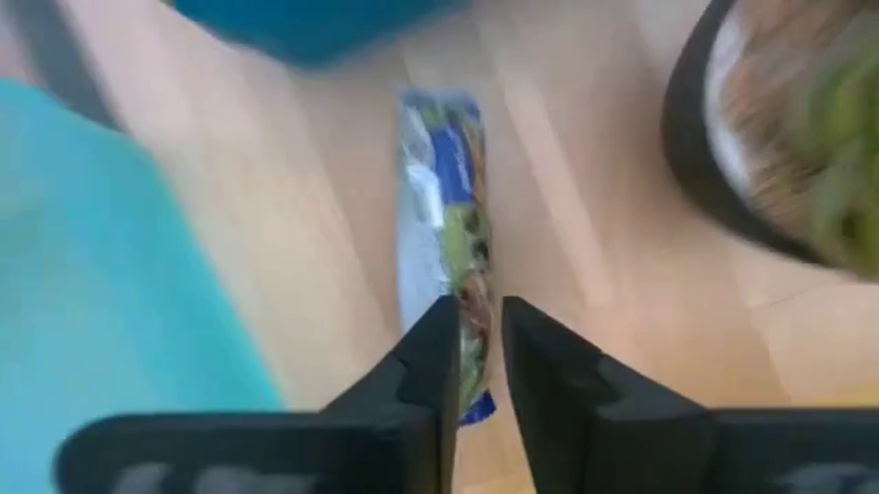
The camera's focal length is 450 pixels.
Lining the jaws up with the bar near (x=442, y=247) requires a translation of 10 millimeters left and 2 millimeters up.
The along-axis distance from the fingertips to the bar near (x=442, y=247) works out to 48 millimeters.
